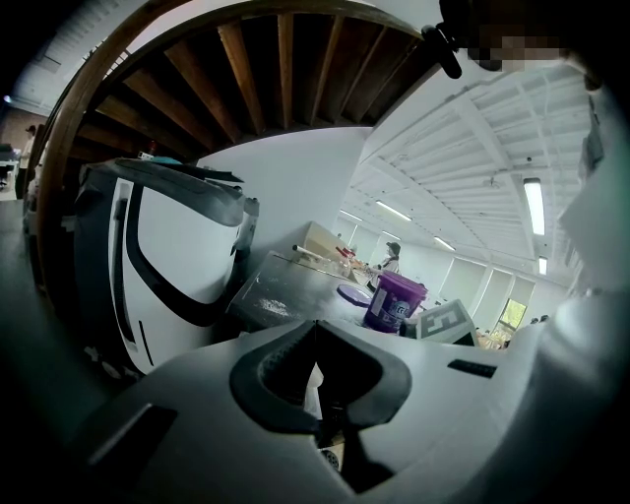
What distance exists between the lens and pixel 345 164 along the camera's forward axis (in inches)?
63.53

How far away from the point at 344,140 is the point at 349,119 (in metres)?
0.26

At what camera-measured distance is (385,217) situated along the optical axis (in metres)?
4.74

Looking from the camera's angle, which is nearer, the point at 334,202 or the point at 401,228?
the point at 334,202

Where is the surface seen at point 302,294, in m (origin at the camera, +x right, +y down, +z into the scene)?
(-0.035, 0.143, 0.453)

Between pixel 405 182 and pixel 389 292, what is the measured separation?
2773 mm

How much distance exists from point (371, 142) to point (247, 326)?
2222mm

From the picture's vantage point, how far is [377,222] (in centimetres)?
522.1

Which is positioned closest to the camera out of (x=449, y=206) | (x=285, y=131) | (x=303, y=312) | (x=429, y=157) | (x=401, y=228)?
(x=303, y=312)

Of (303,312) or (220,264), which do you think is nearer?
(303,312)

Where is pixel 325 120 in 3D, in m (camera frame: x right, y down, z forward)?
(0.128, -1.436, 1.356)

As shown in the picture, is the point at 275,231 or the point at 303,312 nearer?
the point at 303,312

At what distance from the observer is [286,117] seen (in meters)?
1.14

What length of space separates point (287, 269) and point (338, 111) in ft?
5.25

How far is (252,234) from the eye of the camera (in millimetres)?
1308

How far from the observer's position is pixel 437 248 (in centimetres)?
467.1

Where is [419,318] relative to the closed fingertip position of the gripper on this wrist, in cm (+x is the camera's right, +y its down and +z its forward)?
(13.3, 3.9, 5.3)

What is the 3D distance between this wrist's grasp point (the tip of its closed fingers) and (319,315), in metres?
0.29

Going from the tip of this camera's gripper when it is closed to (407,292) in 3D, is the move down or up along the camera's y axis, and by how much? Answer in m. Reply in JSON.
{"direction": "down", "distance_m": 0.071}

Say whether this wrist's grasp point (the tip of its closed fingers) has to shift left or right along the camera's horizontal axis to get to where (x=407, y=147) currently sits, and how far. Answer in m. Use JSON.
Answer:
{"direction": "right", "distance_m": 1.297}

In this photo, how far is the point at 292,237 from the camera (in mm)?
1695

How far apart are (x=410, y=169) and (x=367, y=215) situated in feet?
9.85

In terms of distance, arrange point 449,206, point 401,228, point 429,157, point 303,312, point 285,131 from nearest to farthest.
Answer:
point 303,312 < point 285,131 < point 429,157 < point 449,206 < point 401,228

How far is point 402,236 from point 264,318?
228.45 inches

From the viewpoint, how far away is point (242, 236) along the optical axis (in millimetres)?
1109

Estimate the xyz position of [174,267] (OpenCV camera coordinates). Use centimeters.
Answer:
(-40.8, 5.3, 34.2)

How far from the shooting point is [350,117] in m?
1.35
